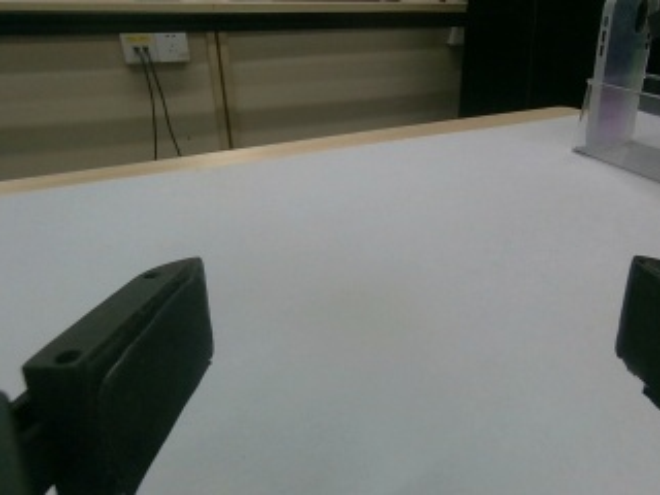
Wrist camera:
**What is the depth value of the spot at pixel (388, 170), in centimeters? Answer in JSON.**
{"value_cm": 39.9}

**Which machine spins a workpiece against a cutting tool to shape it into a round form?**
A lathe

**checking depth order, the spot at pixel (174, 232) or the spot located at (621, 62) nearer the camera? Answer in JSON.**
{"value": "spot at pixel (174, 232)"}

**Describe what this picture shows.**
A robot gripper's two dark fingers reach over a mostly empty white-topped table with a wooden edge, with a phone in a clear stand at the far right and a beige panel behind.

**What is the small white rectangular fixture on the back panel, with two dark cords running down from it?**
It is an electrical socket outlet with two cables plugged into it.

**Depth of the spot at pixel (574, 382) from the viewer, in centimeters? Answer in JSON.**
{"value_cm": 19.1}

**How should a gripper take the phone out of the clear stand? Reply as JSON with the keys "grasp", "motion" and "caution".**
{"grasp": "hold the phone gently by its two side edges", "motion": "lift it straight up until it clears the stand", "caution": "avoid squeezing hard or scraping the camera lenses"}

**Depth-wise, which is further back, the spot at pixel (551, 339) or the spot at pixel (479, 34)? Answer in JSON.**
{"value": "spot at pixel (479, 34)"}

